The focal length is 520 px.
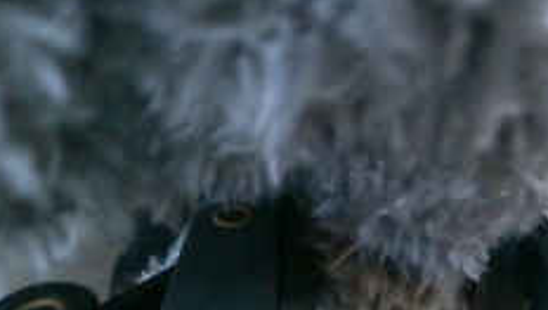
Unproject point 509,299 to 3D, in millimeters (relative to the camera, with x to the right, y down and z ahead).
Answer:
(35, 22, 76)

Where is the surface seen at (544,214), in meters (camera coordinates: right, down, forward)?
(0.037, 0.008, 0.068)

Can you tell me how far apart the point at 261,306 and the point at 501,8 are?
0.04 meters

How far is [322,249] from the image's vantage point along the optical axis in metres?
0.08

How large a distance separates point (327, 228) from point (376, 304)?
0.01m

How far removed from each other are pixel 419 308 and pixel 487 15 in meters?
0.04

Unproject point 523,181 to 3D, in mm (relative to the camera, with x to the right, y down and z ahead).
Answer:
(32, 3, 63)

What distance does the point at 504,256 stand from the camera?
0.242 feet

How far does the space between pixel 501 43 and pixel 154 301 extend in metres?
0.06

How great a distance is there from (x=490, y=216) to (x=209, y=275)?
3.7 cm

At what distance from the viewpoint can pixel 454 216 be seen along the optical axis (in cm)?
6.9

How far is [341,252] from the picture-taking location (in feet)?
0.25

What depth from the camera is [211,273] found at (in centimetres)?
6.5

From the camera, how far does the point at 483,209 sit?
0.220 feet

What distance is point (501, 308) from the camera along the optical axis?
76 mm

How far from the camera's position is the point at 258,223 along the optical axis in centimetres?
7.5

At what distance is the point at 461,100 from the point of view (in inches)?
2.31
